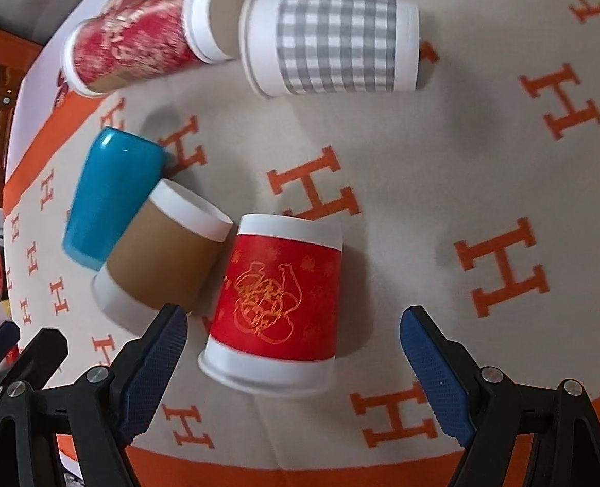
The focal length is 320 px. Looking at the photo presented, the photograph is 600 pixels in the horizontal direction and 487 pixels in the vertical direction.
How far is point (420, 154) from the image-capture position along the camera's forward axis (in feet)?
0.525

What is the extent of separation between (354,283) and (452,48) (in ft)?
0.510

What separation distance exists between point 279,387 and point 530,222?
15.0 cm

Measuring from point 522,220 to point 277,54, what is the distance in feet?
0.499

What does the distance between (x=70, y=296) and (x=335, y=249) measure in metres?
0.320

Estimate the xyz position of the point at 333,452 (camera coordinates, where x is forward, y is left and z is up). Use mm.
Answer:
(176, -23, -139)

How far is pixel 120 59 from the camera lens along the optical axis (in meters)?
0.181

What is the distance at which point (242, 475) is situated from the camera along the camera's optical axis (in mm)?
203

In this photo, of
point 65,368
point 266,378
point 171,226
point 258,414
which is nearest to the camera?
point 266,378

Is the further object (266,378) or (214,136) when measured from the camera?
(214,136)

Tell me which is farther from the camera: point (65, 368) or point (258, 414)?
point (65, 368)

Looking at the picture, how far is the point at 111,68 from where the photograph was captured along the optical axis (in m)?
0.189

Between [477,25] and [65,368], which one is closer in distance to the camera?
[477,25]

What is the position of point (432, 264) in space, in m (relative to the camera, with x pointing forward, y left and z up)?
(0.158, -0.070, -0.012)

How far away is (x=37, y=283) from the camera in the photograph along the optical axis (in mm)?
333

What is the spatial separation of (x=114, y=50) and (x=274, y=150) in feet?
0.501

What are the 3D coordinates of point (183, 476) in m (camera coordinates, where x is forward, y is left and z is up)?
(0.228, 0.110, -0.227)

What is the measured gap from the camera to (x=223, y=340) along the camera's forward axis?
132mm

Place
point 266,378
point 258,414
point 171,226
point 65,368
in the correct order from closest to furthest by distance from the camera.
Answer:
1. point 266,378
2. point 171,226
3. point 258,414
4. point 65,368

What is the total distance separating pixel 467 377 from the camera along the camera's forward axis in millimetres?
77

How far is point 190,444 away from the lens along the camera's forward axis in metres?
0.222

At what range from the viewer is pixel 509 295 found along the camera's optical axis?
14.1 cm

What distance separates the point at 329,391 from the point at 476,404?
0.400ft
